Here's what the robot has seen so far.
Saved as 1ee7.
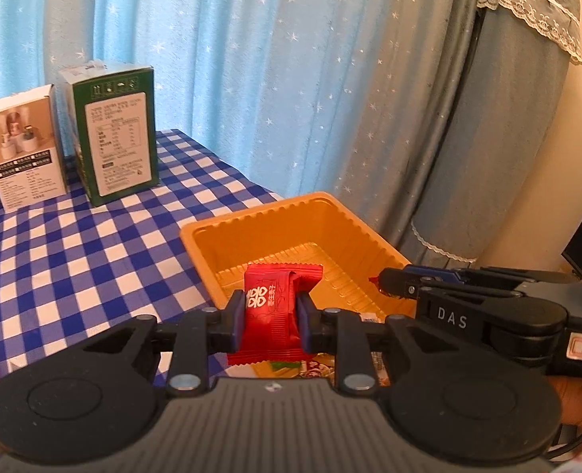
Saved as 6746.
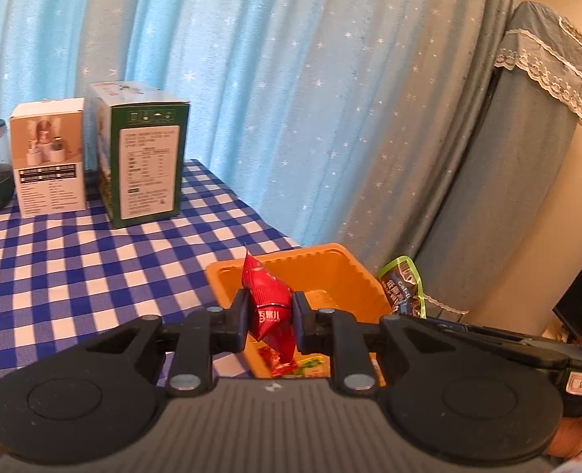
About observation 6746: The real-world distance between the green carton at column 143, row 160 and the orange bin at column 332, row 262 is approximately thirty-three centimetres.
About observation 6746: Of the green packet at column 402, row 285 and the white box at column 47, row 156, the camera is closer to the green packet.
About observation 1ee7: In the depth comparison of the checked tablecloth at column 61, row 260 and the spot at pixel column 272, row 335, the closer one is the spot at pixel column 272, row 335.
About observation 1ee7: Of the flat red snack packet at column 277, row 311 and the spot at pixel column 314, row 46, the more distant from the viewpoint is the spot at pixel column 314, row 46.
